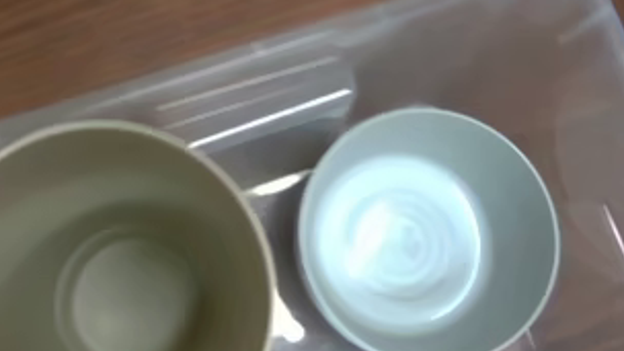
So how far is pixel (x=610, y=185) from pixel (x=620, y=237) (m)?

About 0.02 metres.

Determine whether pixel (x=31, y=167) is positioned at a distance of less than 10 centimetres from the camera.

Nope.

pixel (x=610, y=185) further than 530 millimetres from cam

Nope.

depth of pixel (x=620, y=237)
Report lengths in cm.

About 31 centimetres.

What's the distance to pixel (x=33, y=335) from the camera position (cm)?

About 23 centimetres.

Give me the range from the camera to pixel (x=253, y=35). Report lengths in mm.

About 405 millimetres.

